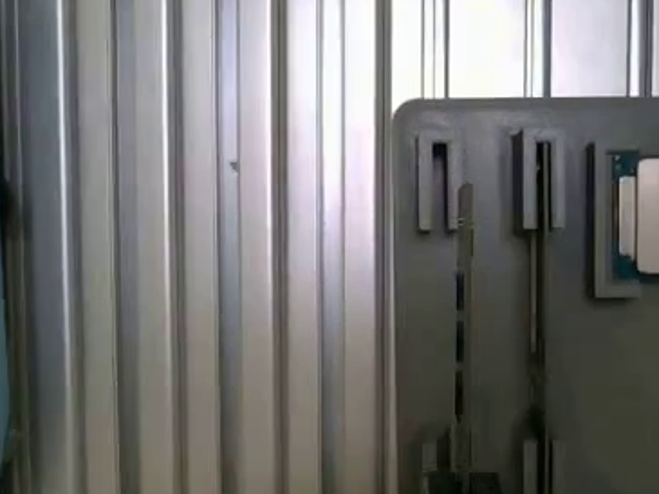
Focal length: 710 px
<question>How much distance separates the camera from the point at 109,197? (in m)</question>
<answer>about 0.288 m</answer>
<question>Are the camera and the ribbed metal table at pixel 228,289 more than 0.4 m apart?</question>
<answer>no</answer>
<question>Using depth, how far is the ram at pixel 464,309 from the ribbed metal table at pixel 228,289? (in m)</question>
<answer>about 0.093 m</answer>
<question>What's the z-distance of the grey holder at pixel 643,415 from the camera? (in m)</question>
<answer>about 0.259 m</answer>
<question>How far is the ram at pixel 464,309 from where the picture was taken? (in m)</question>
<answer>about 0.265 m</answer>
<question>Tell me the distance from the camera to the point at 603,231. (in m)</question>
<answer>about 0.249 m</answer>
